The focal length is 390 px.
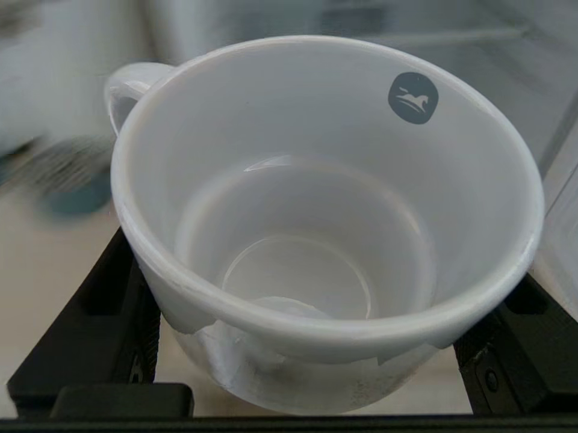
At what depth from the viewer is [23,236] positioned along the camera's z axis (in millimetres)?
507

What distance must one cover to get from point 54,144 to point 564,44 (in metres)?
0.636

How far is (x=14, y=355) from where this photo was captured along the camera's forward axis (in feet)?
1.269

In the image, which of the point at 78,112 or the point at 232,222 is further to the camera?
the point at 78,112

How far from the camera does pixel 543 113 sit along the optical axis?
0.378 metres

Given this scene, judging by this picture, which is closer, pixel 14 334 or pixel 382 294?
pixel 382 294

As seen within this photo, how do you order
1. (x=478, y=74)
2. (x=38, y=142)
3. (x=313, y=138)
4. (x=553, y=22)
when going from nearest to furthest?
1. (x=313, y=138)
2. (x=553, y=22)
3. (x=478, y=74)
4. (x=38, y=142)

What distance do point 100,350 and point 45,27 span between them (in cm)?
52.6

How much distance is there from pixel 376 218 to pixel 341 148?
2.8 cm

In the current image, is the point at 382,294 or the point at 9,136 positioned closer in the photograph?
the point at 382,294

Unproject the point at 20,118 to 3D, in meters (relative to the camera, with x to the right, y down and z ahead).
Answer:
(-0.430, -0.158, 0.597)

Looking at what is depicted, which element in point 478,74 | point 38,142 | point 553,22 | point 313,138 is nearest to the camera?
point 313,138

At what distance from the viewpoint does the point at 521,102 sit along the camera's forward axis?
409mm

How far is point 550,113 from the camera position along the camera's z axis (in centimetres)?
37.2

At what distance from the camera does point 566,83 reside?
0.348 metres

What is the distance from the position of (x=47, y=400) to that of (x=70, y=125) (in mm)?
576

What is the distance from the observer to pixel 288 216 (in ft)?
0.485

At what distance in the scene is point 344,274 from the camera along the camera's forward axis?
141mm

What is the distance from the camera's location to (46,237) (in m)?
0.504

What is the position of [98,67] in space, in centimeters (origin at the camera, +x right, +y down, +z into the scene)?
(-25.0, -19.6, 49.4)

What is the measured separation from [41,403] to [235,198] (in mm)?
89

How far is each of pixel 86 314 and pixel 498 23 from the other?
0.500 metres

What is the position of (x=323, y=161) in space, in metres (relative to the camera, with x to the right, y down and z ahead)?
(0.012, -0.019, 0.138)
